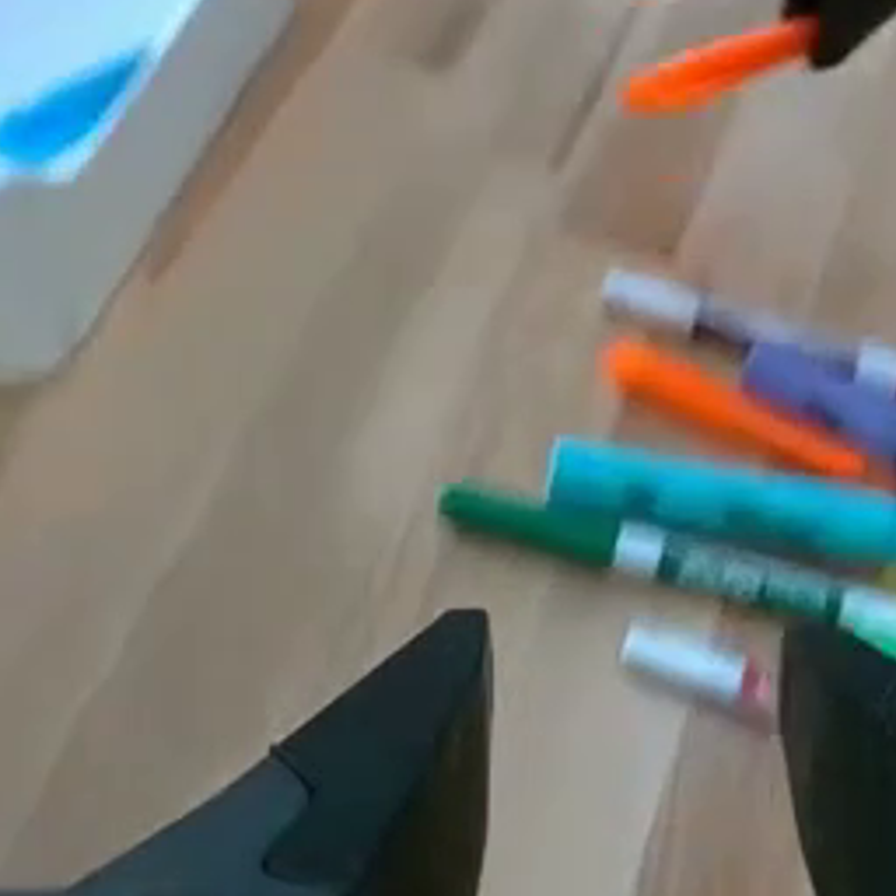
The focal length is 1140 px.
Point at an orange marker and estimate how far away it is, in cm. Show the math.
Position in the image: (652, 376)
Edge pixels: (602, 354), (868, 470)
Span in the image = sqrt((868 - 602)^2 + (470 - 354)^2) = 290 px
Physical span ≈ 8.1 cm
Distance = focal length * physical span / span in the image = 1140 * 8.1 / 290 = 31.8 cm
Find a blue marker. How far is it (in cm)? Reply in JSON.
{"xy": [743, 505], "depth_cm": 29.8}
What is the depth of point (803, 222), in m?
0.363
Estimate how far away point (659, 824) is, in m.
0.271
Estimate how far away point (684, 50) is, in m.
0.392
